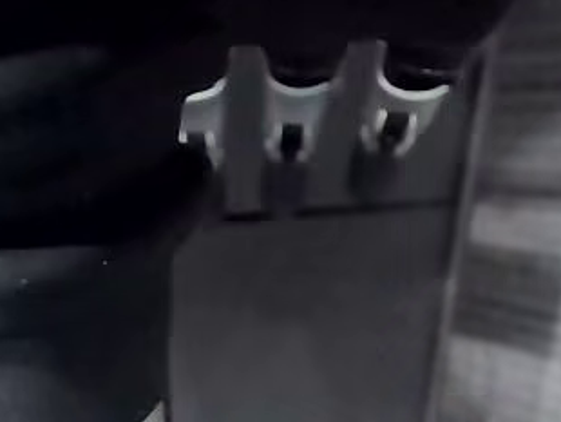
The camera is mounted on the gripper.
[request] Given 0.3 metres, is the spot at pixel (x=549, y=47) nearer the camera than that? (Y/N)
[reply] N.
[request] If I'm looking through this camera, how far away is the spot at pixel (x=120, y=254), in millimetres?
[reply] Its depth is about 60 millimetres.
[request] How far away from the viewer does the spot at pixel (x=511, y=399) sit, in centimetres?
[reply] 63.9 centimetres.
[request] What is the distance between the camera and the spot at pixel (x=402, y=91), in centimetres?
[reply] I'd estimate 14.9 centimetres.
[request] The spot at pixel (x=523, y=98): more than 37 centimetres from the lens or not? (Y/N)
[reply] Y.
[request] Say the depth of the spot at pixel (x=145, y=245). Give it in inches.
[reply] It's roughly 2.5 inches from the lens.
